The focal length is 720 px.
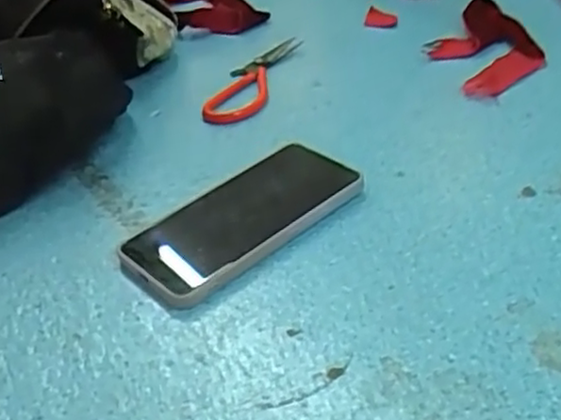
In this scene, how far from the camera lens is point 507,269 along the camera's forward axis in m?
0.43

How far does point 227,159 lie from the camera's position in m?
0.55

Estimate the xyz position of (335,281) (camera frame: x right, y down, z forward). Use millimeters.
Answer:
(33, 43, 438)

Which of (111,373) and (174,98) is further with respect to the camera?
(174,98)

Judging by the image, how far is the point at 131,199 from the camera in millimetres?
526

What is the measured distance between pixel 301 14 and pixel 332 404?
49.8cm

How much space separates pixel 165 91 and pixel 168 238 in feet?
0.77

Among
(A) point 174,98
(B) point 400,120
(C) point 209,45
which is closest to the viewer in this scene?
(B) point 400,120

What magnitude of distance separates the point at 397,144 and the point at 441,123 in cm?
4.3

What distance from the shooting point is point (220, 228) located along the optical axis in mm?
471

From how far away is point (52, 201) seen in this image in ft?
1.76

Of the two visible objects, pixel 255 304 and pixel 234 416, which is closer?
pixel 234 416

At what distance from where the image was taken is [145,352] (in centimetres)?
40.5

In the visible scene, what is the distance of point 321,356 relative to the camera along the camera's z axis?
0.39 meters

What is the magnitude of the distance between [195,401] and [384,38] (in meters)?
0.44

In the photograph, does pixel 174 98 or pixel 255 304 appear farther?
pixel 174 98

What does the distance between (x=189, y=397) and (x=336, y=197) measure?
17.6 centimetres

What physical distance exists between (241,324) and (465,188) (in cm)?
18.7

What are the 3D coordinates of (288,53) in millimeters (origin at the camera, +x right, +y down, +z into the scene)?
(8, -150, 687)

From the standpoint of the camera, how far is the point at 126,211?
51.7 cm

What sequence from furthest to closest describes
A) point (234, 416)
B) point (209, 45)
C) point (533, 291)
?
point (209, 45) → point (533, 291) → point (234, 416)

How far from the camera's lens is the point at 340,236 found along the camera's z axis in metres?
0.47

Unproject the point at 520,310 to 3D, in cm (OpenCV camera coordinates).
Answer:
(13.5, 5.6, 40.1)
